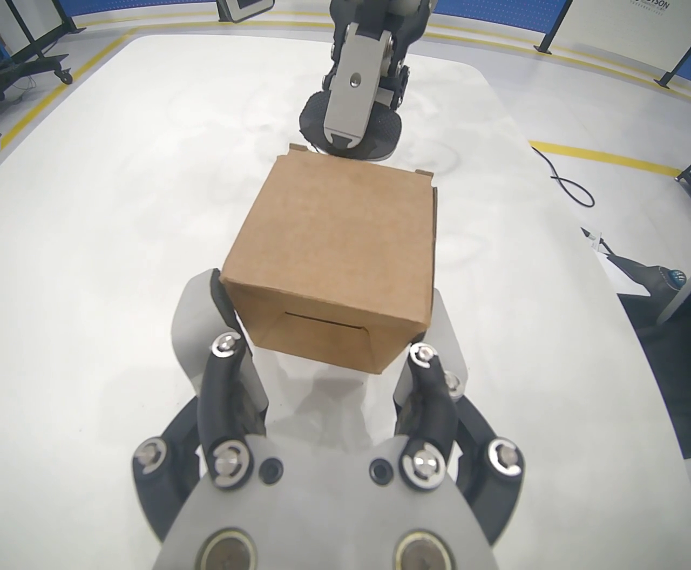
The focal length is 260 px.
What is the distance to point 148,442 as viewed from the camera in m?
0.070

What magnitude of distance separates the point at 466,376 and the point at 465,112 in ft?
1.292

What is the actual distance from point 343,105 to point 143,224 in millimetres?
182

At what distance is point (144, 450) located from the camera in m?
0.069

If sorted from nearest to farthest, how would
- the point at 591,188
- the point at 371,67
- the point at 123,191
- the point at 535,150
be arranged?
the point at 371,67, the point at 123,191, the point at 591,188, the point at 535,150

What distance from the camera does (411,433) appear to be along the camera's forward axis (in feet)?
0.231

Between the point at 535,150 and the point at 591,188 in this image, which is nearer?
the point at 591,188

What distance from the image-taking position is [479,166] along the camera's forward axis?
278mm

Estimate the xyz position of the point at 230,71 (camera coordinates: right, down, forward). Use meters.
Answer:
(-0.138, -0.302, 0.342)

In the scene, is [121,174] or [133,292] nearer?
[133,292]

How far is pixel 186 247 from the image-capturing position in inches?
7.68

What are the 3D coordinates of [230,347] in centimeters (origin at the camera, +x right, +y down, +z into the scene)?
(-3.2, 1.9, 8.4)

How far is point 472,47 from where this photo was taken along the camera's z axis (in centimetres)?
208.2

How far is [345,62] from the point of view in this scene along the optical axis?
0.363 ft

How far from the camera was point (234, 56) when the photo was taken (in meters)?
0.367

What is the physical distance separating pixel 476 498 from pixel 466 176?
0.949 ft

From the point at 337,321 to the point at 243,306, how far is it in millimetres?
40

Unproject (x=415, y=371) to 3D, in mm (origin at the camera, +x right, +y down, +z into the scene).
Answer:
(28, 27, 85)

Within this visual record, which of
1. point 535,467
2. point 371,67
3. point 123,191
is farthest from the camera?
point 123,191

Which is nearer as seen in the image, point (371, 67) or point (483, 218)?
point (371, 67)

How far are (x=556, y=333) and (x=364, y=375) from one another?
0.491 ft

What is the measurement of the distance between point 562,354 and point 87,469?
29.7 cm

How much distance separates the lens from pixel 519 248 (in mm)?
222
